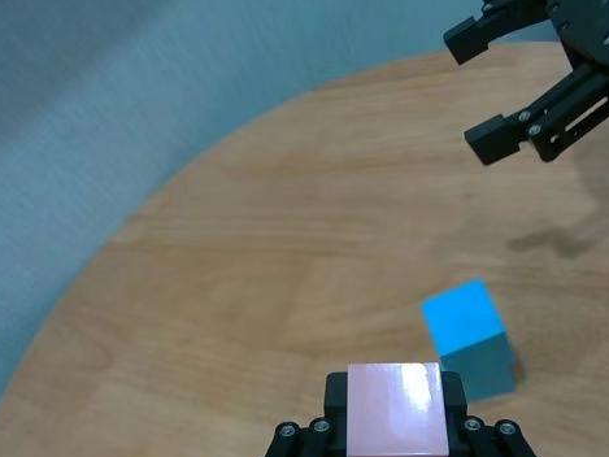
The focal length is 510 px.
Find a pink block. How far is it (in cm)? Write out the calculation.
Pixel: (396, 425)
Opposite edges: (346, 424), (444, 423)
Apparent span = √((444 - 346)² + (424 - 423)²) = 98 px
Physical span ≈ 2.9 cm
Depth = focal length × physical span / apparent span = 510 × 2.9 / 98 = 15.1 cm
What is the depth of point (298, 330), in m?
0.330
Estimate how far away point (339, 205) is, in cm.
38.8
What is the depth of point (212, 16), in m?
0.509
